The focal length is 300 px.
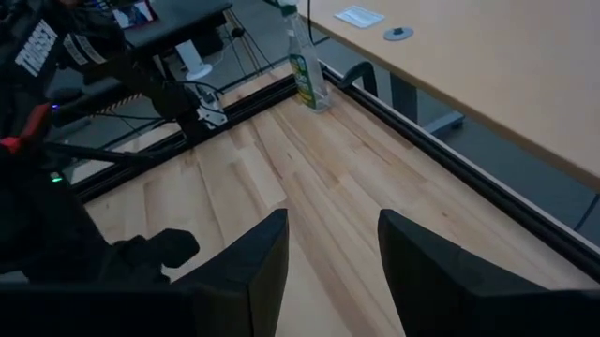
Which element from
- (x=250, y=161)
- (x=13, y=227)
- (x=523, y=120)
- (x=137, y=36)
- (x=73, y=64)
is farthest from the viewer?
(x=137, y=36)

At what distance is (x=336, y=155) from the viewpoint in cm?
61.4

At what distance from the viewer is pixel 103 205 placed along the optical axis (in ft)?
2.328

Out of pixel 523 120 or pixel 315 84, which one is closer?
pixel 523 120

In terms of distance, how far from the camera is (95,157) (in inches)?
26.63

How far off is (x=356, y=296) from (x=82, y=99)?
3.749 feet

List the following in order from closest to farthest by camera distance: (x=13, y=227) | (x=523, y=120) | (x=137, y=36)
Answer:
(x=13, y=227) < (x=523, y=120) < (x=137, y=36)

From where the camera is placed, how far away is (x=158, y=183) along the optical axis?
0.710m

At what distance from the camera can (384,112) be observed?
2.144 feet

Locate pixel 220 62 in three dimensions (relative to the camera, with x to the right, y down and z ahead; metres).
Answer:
(-0.948, -1.262, 3.537)

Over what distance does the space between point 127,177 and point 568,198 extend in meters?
1.706

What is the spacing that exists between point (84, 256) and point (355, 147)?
48.3cm

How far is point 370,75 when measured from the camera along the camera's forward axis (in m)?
0.756

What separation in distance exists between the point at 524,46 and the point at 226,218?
0.709 meters

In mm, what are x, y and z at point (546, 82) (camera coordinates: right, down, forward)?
(440, -157, 541)

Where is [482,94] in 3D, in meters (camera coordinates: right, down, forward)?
(0.340, -0.143, 0.567)

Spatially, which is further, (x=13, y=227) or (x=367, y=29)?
(x=367, y=29)

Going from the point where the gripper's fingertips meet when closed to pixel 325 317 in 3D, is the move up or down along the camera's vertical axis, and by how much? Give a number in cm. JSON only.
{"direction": "down", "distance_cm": 18.1}

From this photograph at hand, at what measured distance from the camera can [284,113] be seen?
0.771m

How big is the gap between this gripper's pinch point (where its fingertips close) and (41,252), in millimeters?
245

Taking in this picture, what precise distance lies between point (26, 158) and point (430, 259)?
0.285 m

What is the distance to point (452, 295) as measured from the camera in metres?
0.061

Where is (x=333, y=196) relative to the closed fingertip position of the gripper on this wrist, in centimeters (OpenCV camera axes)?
(4.6, 2.9, 43.5)

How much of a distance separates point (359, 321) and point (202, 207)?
0.378 m

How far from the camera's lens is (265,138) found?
0.720 m

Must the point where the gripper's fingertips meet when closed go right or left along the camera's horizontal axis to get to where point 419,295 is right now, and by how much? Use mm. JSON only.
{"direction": "right", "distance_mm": 19}
